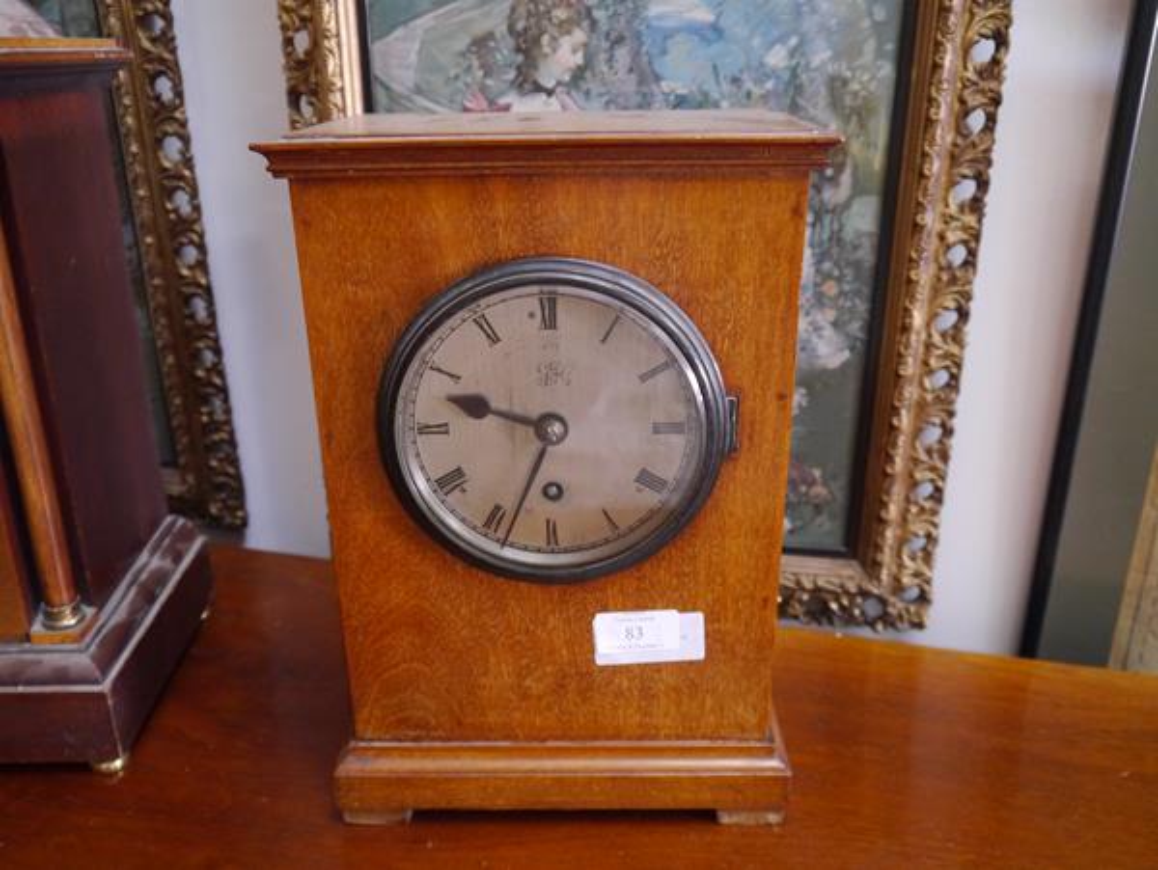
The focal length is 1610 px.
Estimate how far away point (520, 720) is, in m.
0.748
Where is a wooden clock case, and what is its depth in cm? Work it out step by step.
Position in the image: (487, 633)
Opposite edges: (551, 118), (562, 807)
Apparent size = sqrt((562 - 551)**2 + (807 - 118)**2) = 689 px
True size ~ 30.3 cm
Depth = focal length * true size / apparent size = 1610 * 30.3 / 689 = 70.8 cm
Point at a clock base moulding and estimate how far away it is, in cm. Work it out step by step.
Position in the image: (564, 776)
Opposite edges: (336, 780), (788, 776)
Apparent size = sqrt((788 - 336)**2 + (780 - 776)**2) = 452 px
True size ~ 20.9 cm
Depth = focal length * true size / apparent size = 1610 * 20.9 / 452 = 74.4 cm
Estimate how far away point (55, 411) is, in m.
0.765
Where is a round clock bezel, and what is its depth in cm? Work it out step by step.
Position in the image: (620, 296)
Opposite edges: (377, 415), (724, 392)
Apparent size = sqrt((724 - 377)**2 + (415 - 392)**2) = 348 px
True size ~ 14.6 cm
Depth = focal length * true size / apparent size = 1610 * 14.6 / 348 = 67.5 cm
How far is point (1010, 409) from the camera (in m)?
0.902
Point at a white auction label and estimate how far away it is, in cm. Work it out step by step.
Position in the image: (647, 637)
Opposite edges: (595, 639), (703, 635)
Apparent size = sqrt((703 - 595)**2 + (639 - 635)**2) = 108 px
True size ~ 4.9 cm
Depth = focal length * true size / apparent size = 1610 * 4.9 / 108 = 73.0 cm
